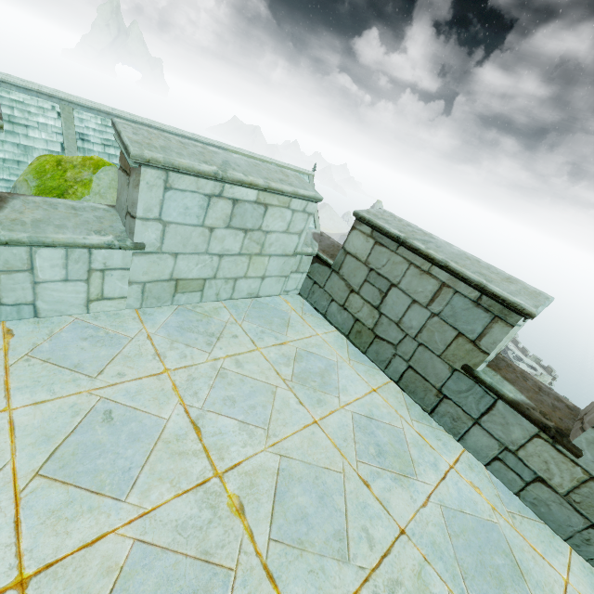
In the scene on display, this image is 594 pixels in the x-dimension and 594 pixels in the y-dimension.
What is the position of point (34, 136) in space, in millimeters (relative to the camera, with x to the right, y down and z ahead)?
(-16318, -9964, 18484)

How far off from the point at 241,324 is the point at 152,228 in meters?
1.52

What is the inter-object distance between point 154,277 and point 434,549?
139 inches

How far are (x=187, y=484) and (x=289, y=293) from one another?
10.6 feet

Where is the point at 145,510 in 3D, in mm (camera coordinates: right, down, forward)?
(-942, 1327, 1843)

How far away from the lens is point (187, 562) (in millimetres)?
1712

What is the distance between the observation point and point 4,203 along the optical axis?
8.17 feet

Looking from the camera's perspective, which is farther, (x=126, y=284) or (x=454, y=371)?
(x=454, y=371)

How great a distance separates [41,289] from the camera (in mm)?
2631

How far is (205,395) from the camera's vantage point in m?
2.70

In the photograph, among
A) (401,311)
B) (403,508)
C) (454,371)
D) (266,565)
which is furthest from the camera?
(401,311)

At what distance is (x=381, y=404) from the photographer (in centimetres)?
347

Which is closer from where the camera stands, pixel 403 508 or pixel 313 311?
pixel 403 508

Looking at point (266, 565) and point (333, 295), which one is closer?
point (266, 565)

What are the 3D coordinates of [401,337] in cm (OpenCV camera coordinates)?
(133, 52, 379)

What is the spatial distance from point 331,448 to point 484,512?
1.52m

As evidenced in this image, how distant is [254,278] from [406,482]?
2.95m

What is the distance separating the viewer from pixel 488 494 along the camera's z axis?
9.58 ft

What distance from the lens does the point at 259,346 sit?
355cm

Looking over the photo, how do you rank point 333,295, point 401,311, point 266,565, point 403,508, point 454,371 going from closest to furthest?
1. point 266,565
2. point 403,508
3. point 454,371
4. point 401,311
5. point 333,295

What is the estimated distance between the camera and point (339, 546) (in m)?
2.06

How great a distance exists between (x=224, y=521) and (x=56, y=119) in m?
26.5

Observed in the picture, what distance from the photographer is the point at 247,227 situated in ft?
11.9
